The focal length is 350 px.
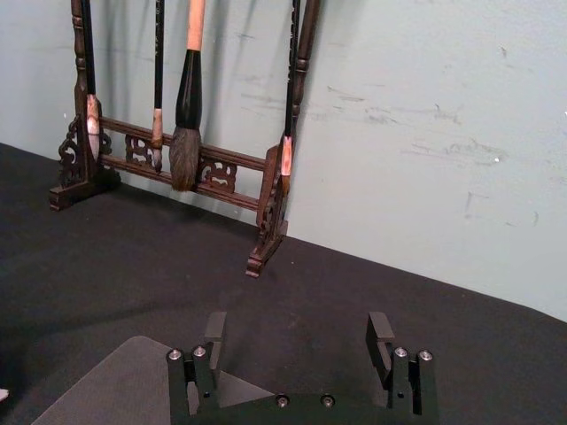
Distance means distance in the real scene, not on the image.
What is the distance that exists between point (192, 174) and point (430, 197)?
9.84 inches

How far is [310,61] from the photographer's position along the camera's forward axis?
357mm

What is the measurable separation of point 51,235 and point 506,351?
0.455 metres

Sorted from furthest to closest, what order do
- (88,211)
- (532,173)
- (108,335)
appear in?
1. (88,211)
2. (532,173)
3. (108,335)

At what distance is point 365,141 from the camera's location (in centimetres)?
36.8

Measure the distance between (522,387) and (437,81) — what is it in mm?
271

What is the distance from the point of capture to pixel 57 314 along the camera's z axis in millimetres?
270

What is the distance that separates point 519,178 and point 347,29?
0.716 ft

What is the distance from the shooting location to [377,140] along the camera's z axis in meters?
0.363

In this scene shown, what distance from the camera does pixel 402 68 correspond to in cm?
33.1

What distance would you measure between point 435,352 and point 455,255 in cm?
12.4

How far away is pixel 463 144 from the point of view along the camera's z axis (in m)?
0.337

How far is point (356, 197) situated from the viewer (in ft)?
1.289

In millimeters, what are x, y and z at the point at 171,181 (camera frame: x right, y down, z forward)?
(-124, -36, 394)

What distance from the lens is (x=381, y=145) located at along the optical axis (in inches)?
14.31

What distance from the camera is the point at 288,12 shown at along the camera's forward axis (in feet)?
1.143

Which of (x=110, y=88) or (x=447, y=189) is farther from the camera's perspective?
(x=110, y=88)

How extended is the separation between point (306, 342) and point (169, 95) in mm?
330

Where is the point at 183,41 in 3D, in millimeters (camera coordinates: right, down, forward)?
(-112, -197, 397)

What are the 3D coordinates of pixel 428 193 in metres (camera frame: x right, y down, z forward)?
(0.154, -0.020, 0.365)

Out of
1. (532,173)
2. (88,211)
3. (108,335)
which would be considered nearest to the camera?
(108,335)

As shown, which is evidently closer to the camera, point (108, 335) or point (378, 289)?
point (108, 335)

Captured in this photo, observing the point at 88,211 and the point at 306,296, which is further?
the point at 88,211
